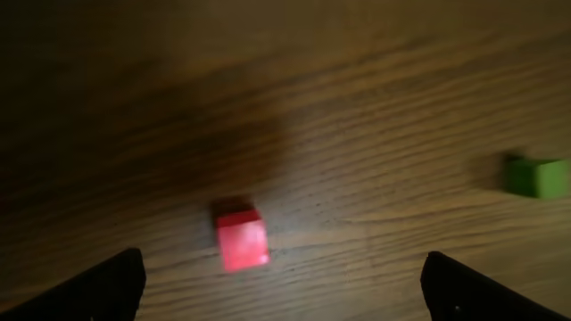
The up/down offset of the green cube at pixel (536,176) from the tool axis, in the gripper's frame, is 0.029 m down.
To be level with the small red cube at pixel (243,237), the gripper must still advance 0.057 m.
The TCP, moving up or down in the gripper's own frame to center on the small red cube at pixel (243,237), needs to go 0.039 m down.
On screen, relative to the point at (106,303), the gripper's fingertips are higher.
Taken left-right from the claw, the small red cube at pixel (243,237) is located 0.025 m left.
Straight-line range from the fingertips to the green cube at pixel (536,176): 0.220 m.
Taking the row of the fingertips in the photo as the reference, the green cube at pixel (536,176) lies above it.
